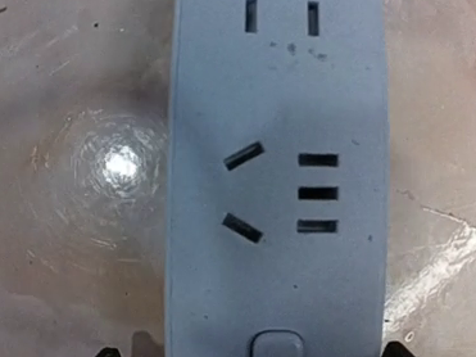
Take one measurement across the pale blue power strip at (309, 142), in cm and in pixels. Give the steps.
Real size ≈ 4.3 cm
Opposite edges: (170, 142), (389, 142)
Size in pixels = 389 - 170 = 219 px
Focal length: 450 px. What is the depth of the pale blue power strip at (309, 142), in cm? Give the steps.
Depth = focal length × real size / size in pixels = 450 × 4.3 / 219 = 8.8 cm
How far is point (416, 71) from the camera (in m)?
0.118
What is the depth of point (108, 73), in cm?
11.4
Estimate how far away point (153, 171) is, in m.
0.112
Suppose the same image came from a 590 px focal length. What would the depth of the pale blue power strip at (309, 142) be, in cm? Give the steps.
Depth = focal length × real size / size in pixels = 590 × 4.3 / 219 = 11.6 cm
